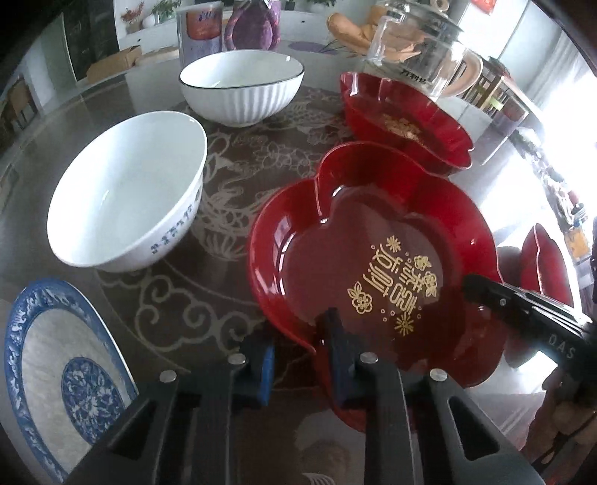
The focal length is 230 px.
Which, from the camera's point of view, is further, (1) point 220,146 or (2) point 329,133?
(2) point 329,133

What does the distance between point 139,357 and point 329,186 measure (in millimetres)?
169

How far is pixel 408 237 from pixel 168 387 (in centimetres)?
17.1

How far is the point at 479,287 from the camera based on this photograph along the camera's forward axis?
12.5 cm

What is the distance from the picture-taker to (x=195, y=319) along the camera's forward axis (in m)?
0.12

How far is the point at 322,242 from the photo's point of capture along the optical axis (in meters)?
0.15

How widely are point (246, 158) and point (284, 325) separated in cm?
14.0

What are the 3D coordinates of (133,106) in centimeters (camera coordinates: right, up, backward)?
(-22.9, 20.4, -19.6)

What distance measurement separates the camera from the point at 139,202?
126 mm

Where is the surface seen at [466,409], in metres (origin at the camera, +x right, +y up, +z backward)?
(0.052, -0.048, -0.046)

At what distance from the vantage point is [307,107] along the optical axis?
0.22m

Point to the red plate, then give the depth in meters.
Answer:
(373, 261), 0.147 meters

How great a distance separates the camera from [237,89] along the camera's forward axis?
127 millimetres

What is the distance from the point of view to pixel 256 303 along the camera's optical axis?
133mm

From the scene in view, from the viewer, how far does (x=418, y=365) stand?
0.406 feet

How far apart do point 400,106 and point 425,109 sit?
0.04 meters

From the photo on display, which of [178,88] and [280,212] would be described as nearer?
[280,212]

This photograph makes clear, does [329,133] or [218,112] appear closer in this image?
[218,112]
